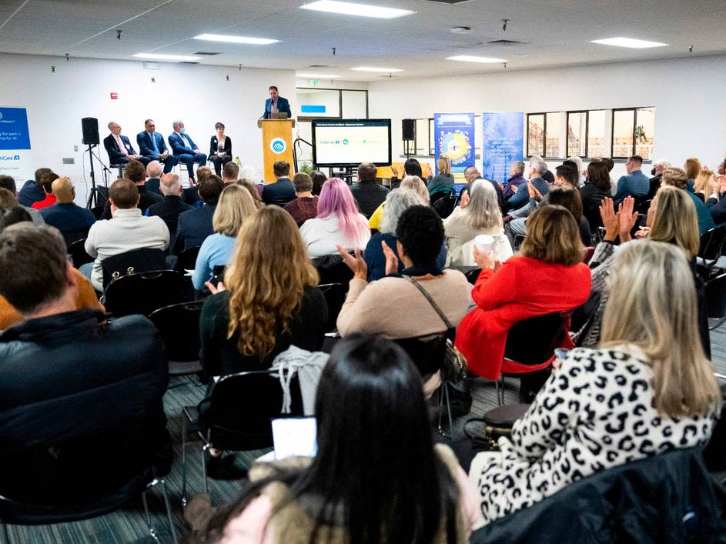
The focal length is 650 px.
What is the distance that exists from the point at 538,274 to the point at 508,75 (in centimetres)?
1580

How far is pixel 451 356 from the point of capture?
3.28 m

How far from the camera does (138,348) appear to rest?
2.08m

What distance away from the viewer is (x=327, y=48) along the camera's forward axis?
1247 centimetres

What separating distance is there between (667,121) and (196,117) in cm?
1102

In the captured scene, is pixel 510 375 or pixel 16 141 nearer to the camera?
pixel 510 375

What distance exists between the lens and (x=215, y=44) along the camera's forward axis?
465 inches

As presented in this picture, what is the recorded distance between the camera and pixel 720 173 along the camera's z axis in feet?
29.6

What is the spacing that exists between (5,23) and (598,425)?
1037 cm

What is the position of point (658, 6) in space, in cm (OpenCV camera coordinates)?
(376, -338, 818)

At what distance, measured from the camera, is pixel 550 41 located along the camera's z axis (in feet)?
37.6

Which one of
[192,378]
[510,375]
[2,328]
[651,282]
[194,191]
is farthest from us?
[194,191]

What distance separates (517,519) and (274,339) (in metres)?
1.24

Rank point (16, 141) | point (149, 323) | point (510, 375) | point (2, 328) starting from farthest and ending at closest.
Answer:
point (16, 141), point (510, 375), point (2, 328), point (149, 323)

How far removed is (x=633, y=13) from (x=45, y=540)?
901cm

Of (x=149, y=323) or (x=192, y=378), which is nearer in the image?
(x=149, y=323)

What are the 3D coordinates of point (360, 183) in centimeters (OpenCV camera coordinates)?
(-2, -97, 711)

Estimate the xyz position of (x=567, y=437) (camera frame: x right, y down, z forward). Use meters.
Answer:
(0.54, 0.44, 1.70)

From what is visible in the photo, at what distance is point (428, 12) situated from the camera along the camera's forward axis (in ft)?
28.3

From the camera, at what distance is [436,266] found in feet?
9.69

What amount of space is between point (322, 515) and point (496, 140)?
1412 cm

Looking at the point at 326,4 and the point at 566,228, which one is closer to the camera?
the point at 566,228

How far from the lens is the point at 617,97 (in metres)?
15.6
